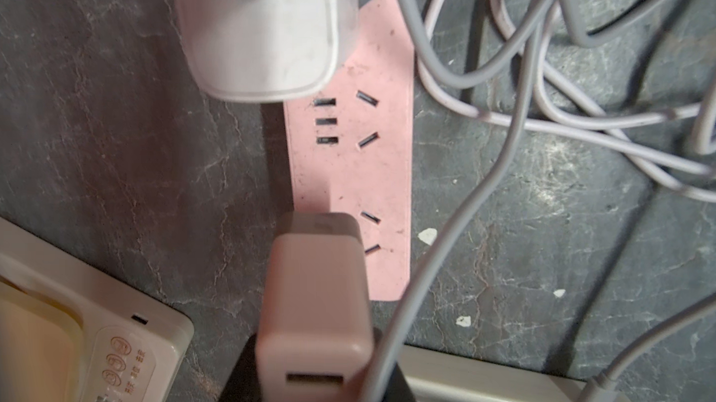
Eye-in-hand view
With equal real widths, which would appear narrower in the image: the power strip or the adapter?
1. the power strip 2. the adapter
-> 1
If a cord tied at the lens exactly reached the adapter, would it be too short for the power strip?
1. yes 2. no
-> 1
